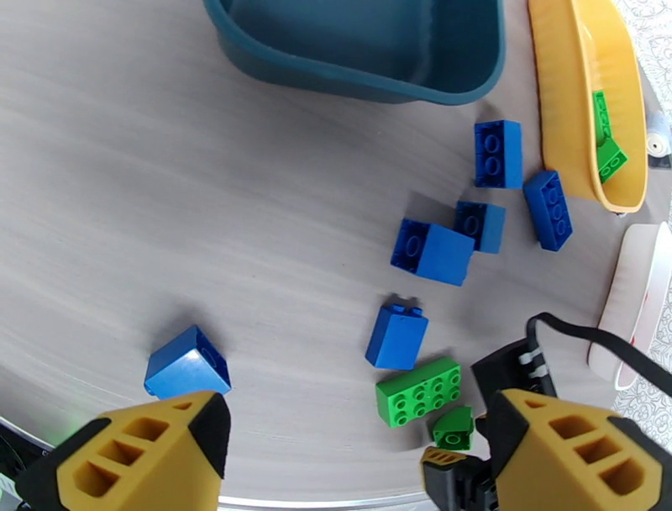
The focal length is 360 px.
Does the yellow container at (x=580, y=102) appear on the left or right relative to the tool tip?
Right
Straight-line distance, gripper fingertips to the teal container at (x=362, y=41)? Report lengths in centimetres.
21.1 centimetres
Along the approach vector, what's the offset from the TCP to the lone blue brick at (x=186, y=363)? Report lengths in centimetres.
5.7 centimetres
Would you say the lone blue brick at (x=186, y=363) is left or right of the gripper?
Left
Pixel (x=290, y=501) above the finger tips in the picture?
No
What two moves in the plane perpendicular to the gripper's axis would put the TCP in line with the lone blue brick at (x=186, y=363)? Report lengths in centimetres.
8.2 centimetres to the left; 3.9 centimetres down
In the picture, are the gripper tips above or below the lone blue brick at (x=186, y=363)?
Below
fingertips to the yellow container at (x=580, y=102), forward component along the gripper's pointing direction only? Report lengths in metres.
0.187 metres
